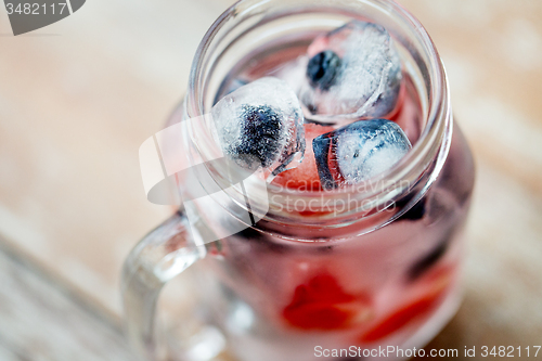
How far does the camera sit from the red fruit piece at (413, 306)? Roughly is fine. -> approx. 24 cm
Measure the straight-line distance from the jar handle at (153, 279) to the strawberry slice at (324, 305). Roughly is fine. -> approx. 5 cm
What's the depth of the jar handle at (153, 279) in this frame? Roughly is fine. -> approx. 24 cm
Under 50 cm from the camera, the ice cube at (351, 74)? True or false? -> true
